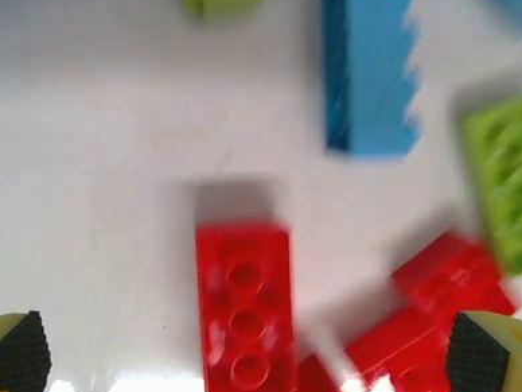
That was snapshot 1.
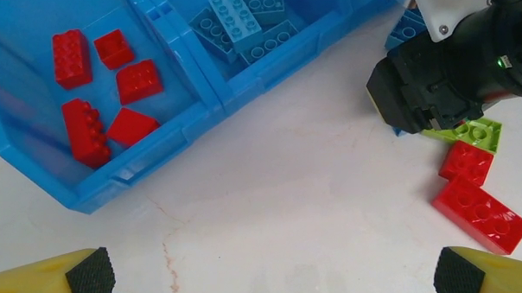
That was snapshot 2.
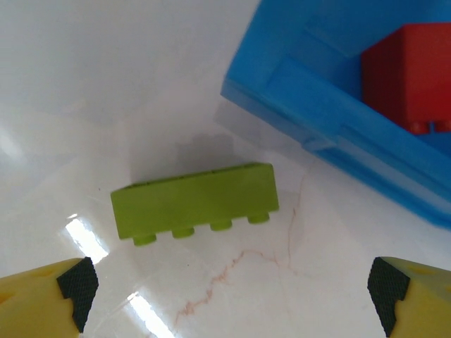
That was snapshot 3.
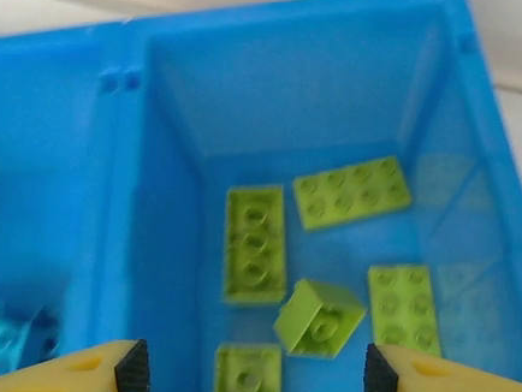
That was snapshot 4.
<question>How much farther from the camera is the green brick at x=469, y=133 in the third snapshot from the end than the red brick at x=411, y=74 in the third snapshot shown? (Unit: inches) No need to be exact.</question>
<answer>8 in</answer>
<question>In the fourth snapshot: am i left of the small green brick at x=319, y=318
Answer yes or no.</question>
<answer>yes</answer>
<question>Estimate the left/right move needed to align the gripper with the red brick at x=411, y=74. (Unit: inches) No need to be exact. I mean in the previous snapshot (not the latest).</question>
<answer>right 3 in</answer>
